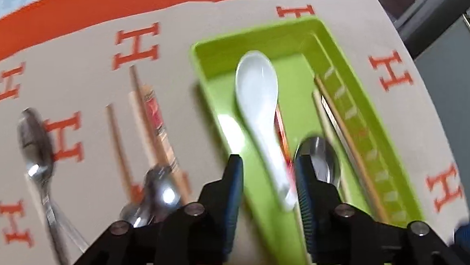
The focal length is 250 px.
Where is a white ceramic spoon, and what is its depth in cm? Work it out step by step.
Position in the image: (257, 89)
Edge pixels: (250, 51), (273, 187)
Size in pixels = sqrt((273 - 250)**2 + (187 - 51)**2) = 138 px
True size ~ 11.3 cm
Depth = focal length * true size / size in pixels = 250 * 11.3 / 138 = 20.5 cm
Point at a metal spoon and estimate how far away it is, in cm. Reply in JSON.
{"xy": [322, 160], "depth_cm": 19.5}
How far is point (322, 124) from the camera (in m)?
0.22
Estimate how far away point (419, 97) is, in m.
0.26
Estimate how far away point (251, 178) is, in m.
0.19
